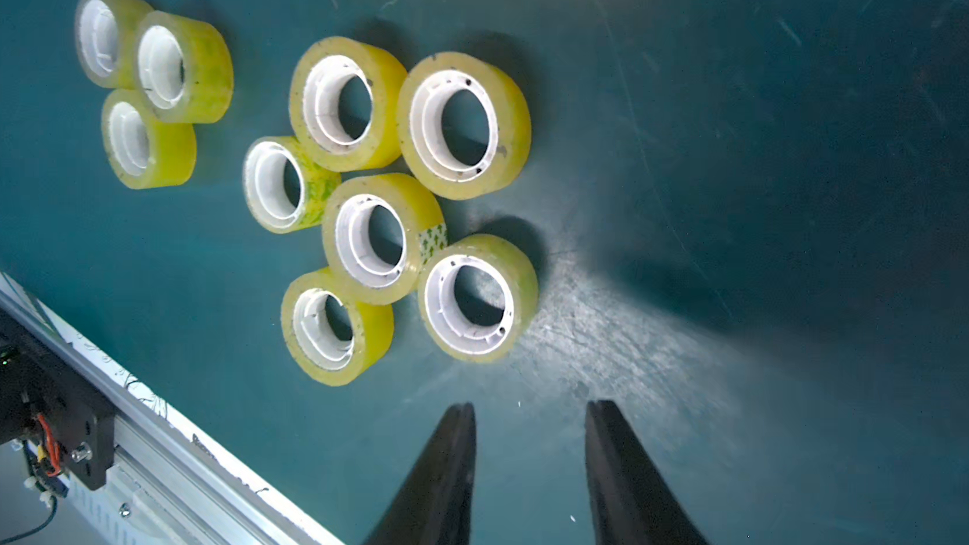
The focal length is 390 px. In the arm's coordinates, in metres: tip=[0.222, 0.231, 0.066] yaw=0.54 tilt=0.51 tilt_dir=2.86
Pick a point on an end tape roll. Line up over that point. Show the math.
End tape roll: pixel (152, 149)
Where the gripper would land: (575, 345)
Error right in the image ≈ -0.215 m
Error up in the image ≈ 0.072 m
Image right, in the arm's axes = (cos(yaw), sin(yaw)) = (cos(0.54), sin(0.54)) = (0.858, 0.514)
Image up, in the arm's axes = (-sin(yaw), cos(yaw)) = (-0.514, 0.858)
Move = error right · image right + error up · image up = -0.215 · (0.858, 0.514) + 0.072 · (-0.514, 0.858) = (-0.221, -0.049) m
Target = tip + move = (0.222, 0.231) + (-0.221, -0.049) = (0.001, 0.182) m
Length of the move = √((-0.221)² + (-0.049)²) = 0.226 m
Lined up already (within 0.02 m)? 0.226 ≥ 0.02, so no
